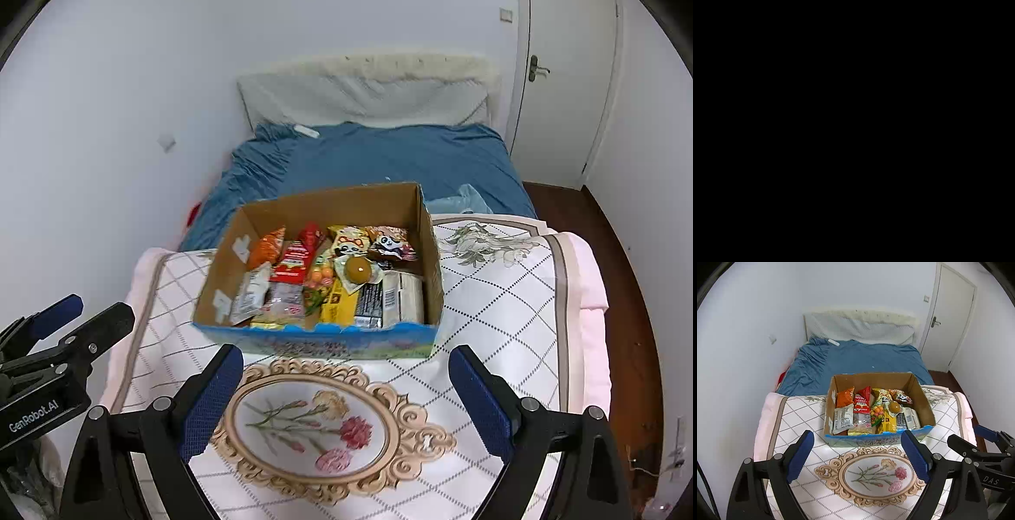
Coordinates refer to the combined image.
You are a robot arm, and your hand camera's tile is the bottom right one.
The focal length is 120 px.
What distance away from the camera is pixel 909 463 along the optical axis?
342 millimetres

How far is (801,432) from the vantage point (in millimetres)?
391

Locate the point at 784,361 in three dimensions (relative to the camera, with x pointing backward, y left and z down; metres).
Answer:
(-1.015, 0.716, -0.336)

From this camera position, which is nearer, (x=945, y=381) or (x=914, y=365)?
(x=914, y=365)

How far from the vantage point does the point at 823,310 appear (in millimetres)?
1255

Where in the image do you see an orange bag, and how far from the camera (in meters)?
(845,396), 0.461 meters

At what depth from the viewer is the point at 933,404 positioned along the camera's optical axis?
43.6 cm

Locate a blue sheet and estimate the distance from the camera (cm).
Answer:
(856, 359), 125.9 cm

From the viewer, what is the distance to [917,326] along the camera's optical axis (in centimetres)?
132.8

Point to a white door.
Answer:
[951, 321]

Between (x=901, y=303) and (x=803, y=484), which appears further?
(x=901, y=303)

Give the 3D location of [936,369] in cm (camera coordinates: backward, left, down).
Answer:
(-193.1, -150.4, -48.1)

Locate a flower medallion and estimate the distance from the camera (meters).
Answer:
(875, 474), 0.322 meters

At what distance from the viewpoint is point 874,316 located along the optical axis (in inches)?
50.75

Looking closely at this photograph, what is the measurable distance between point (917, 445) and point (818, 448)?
359 mm

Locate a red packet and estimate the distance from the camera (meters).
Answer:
(862, 403), 0.466 meters

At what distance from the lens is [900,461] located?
351mm

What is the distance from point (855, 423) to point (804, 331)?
1527 millimetres

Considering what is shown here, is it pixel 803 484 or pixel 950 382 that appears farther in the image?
pixel 950 382

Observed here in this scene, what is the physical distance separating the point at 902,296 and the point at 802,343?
4.667 ft

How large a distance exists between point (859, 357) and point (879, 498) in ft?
4.050

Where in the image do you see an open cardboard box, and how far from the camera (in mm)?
(923, 396), 394 mm

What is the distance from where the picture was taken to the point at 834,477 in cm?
30.7
